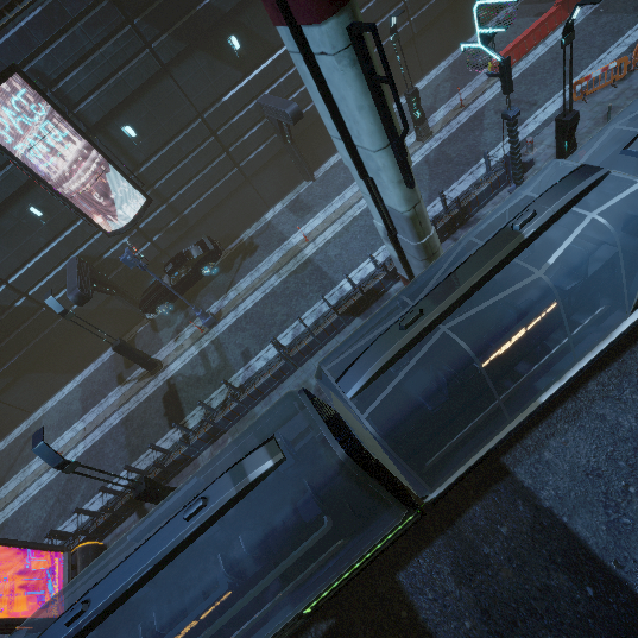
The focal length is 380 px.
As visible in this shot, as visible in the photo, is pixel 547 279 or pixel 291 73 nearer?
pixel 547 279

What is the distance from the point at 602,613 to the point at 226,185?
21.0 meters

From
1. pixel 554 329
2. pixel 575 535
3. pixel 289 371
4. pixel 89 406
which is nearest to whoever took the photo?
pixel 554 329

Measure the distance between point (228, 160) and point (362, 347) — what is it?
12470mm

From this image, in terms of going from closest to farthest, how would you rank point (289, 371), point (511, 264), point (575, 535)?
point (511, 264)
point (575, 535)
point (289, 371)

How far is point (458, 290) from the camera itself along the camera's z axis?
680cm

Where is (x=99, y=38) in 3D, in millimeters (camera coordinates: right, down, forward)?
(-8556, -10934, 14716)

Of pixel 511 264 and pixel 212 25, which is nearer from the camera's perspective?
pixel 511 264

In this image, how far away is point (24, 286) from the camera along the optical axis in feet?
59.4

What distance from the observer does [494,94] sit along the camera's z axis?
59.5ft

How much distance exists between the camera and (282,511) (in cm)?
830

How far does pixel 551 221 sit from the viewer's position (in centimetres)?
687

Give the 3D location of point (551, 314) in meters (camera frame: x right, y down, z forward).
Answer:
(5.88, -0.13, 9.57)

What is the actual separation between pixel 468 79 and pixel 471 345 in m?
18.2

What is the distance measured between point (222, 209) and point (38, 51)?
30.8 ft

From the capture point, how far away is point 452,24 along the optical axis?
2139 centimetres

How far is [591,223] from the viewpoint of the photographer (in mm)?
9066

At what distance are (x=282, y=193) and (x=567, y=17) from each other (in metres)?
16.8

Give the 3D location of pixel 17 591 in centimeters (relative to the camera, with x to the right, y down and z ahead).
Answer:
(-1118, 1006, 1426)

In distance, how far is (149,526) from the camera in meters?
8.17

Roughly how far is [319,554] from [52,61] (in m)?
19.2

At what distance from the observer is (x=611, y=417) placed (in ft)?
32.8

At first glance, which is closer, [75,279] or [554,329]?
[554,329]
